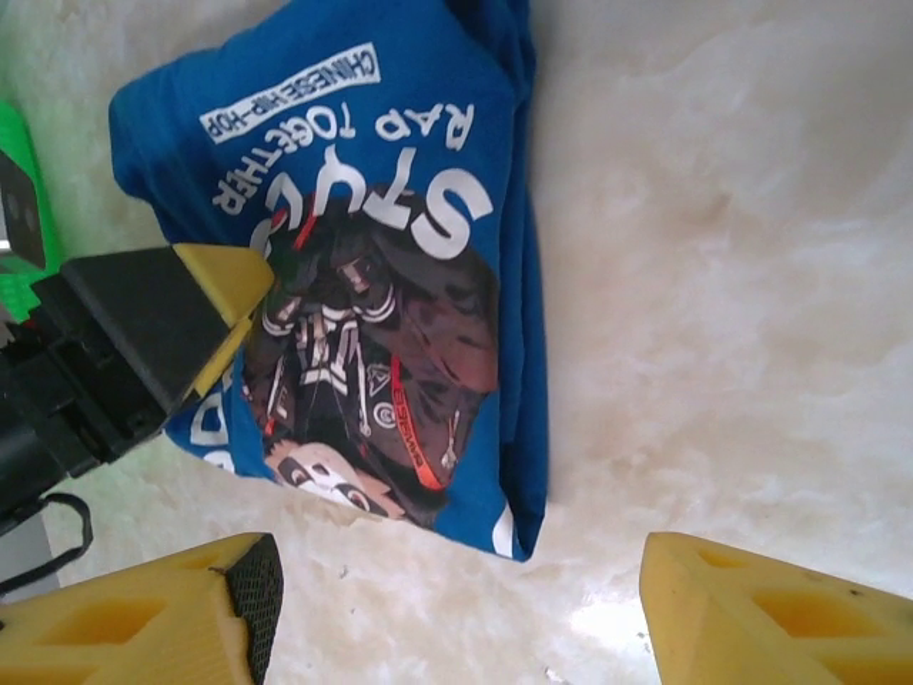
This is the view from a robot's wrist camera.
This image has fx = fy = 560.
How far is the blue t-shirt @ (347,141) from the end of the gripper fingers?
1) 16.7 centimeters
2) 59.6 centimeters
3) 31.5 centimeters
1) 16.7 centimeters
